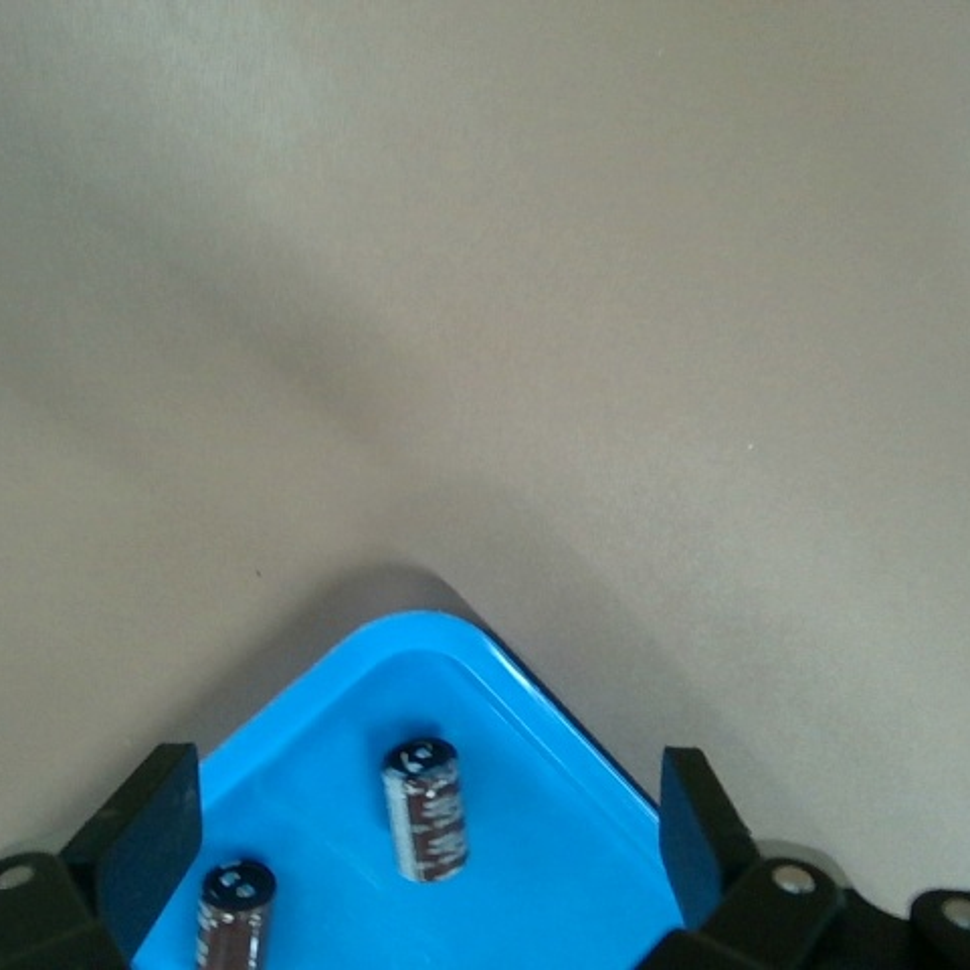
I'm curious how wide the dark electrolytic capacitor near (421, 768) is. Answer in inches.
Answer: Best guess: 1.1 in.
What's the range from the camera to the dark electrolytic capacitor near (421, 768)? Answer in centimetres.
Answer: The depth is 29.9 cm.
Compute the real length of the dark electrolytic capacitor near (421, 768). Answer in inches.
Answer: About 2.1 in.
